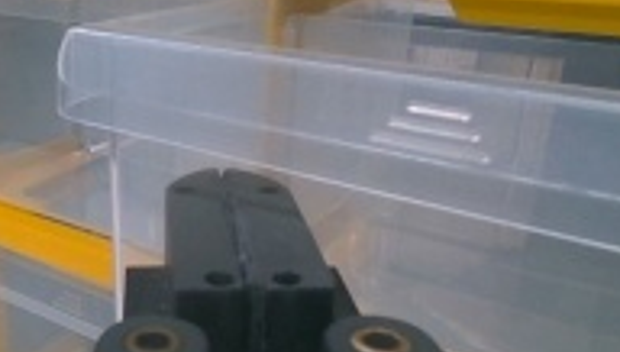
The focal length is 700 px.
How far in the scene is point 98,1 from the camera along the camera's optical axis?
0.182 metres

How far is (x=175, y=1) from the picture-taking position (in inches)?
6.89

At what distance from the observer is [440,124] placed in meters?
0.095

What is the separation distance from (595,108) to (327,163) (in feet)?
0.118

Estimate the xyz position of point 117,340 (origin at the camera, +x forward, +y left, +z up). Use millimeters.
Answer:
(73, 20, -18)

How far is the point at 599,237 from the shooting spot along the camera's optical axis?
9.5 cm

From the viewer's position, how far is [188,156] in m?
0.141

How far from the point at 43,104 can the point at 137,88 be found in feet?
0.337

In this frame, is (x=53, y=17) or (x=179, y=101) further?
(x=53, y=17)

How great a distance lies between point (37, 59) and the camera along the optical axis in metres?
0.211

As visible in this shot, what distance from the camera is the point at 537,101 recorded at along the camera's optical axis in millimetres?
90

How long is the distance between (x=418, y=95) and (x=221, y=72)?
0.033 meters

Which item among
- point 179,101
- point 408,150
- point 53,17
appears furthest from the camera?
point 53,17

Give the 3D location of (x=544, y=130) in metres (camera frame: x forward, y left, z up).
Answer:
(0.091, -0.027, 0.005)

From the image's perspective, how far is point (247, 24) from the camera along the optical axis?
166 millimetres

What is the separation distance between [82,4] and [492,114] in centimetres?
12.9

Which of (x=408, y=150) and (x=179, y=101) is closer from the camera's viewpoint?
(x=408, y=150)

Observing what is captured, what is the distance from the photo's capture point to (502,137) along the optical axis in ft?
0.306

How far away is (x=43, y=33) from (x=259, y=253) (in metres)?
0.147

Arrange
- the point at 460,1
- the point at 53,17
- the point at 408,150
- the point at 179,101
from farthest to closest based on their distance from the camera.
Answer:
the point at 53,17 > the point at 460,1 > the point at 179,101 > the point at 408,150

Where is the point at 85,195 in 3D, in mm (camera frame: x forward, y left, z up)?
(217, 72, -6)
